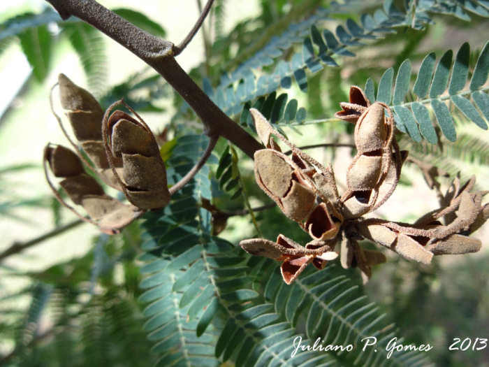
How wide do my fingers need to spread to hold the open pod near column 291, row 254?

About 0.8cm.

how wide would u say the dried seed pod near column 371, row 163 is

My estimate is 0.9cm.

What's the depth of the dried seed pod near column 371, row 163 in this frame?

Around 10.3cm.

how long the open pod near column 291, row 254 is?

It's 1.8cm long.

So how far away from us is the open pod near column 291, row 254 in this picture?

I'd estimate 10.5cm.

